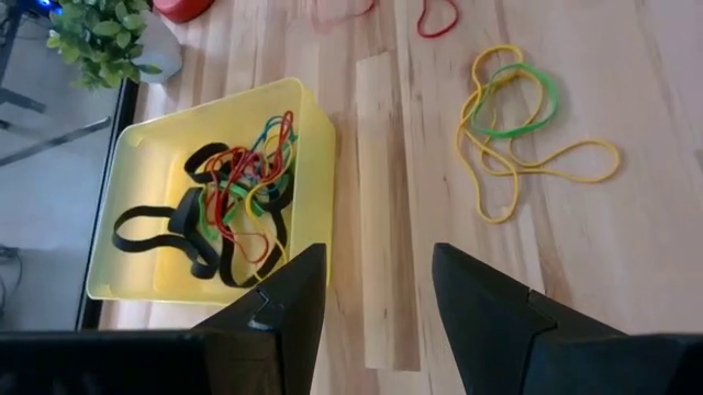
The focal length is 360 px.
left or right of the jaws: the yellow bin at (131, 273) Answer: left
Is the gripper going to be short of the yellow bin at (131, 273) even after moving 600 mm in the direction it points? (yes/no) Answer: no
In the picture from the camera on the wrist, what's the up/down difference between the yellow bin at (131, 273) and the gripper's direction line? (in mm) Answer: 153 mm down
